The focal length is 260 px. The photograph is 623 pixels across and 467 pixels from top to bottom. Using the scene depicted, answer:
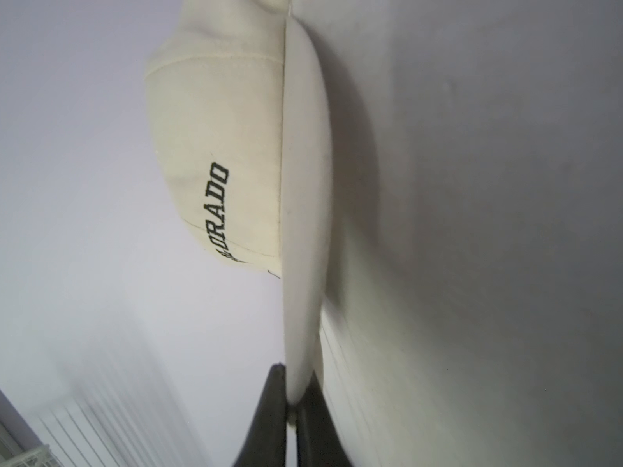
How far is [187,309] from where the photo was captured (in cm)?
33.1

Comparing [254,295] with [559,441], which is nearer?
[559,441]

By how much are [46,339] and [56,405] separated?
0.09m

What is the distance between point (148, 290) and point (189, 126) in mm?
250

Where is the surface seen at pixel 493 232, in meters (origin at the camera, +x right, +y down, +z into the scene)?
(0.042, 0.000, 0.065)

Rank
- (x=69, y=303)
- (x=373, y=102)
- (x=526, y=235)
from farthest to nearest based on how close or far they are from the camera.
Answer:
(x=69, y=303), (x=373, y=102), (x=526, y=235)

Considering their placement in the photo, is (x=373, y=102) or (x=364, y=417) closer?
(x=373, y=102)

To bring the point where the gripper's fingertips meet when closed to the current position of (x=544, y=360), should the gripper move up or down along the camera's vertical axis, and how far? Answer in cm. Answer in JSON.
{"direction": "up", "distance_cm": 2.2}

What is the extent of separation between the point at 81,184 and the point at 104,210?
3.2cm

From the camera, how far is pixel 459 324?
0.276 feet

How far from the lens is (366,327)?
156 millimetres

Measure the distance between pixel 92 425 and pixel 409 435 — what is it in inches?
16.07

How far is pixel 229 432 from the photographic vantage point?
414 mm

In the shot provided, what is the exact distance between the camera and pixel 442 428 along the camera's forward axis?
0.360 ft

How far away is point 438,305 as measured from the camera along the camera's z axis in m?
0.09

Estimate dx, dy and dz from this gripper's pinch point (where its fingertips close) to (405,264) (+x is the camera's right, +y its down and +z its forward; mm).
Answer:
(42, -38, 5)

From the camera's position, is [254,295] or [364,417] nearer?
[364,417]

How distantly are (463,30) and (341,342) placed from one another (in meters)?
0.19

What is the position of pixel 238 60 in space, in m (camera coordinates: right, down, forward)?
(-0.033, -0.073, 0.114)

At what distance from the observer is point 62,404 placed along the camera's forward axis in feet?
0.99

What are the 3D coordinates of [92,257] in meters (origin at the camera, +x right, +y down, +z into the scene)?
(-0.245, 0.025, 0.273)

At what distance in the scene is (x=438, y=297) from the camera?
0.09 m

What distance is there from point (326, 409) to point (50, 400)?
1.366ft

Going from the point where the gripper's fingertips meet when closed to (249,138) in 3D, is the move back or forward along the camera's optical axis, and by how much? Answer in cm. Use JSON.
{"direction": "forward", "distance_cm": 3.0}

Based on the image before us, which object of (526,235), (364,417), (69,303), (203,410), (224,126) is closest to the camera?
(526,235)

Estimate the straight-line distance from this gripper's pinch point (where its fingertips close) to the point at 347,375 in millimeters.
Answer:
139

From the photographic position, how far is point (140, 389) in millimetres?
337
